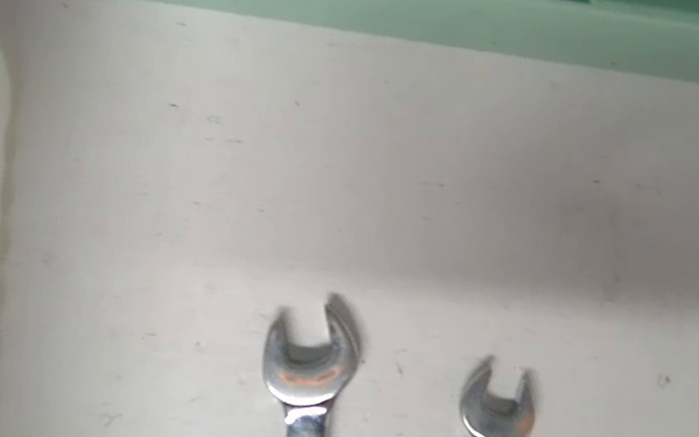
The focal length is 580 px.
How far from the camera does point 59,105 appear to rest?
0.197 m

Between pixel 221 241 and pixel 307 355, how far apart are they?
0.044 m

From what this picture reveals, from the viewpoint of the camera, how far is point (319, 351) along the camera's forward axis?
0.619 ft

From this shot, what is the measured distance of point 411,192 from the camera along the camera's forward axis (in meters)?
0.191

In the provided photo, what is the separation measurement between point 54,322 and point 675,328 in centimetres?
19.8

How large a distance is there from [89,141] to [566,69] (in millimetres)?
161

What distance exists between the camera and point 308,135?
0.636 feet

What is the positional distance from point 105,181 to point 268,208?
5.4 centimetres

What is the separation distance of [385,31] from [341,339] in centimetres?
9.4

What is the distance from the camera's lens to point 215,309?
19.2cm

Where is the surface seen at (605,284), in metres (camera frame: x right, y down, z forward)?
(0.083, 0.019, 0.187)

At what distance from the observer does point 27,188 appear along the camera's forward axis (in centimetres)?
19.6

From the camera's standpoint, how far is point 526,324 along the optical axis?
0.187 m

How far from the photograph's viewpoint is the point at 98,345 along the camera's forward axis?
0.193 metres

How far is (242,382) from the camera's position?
0.190 metres

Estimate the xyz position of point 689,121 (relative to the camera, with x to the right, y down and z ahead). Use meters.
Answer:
(0.114, -0.031, 0.189)

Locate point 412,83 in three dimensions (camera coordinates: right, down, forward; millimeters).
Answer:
(21, -43, 193)

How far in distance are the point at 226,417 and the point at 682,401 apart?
0.473 feet
